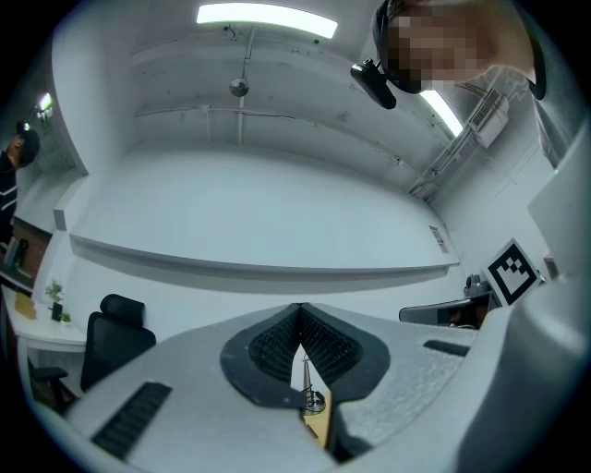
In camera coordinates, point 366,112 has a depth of 150 cm.
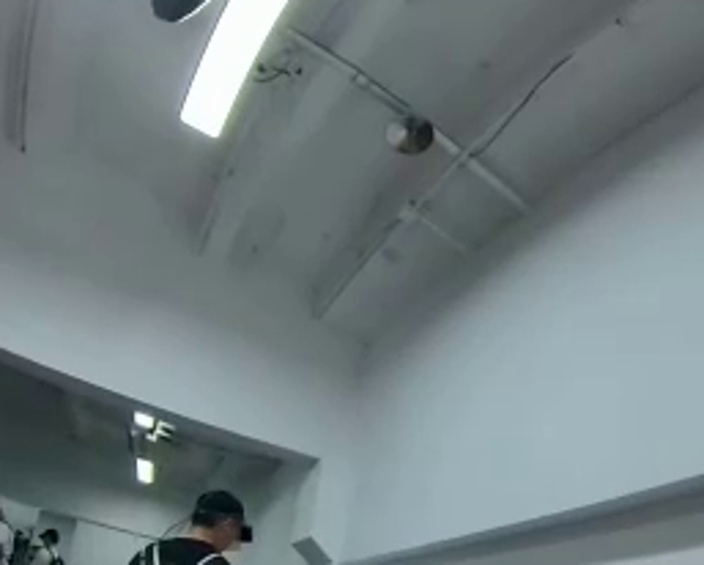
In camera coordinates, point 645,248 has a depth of 126 cm.
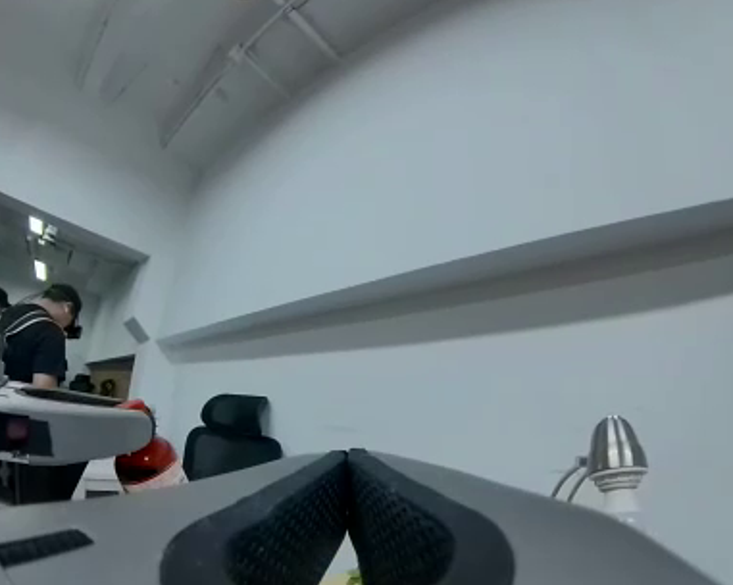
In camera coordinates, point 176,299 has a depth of 177 cm.
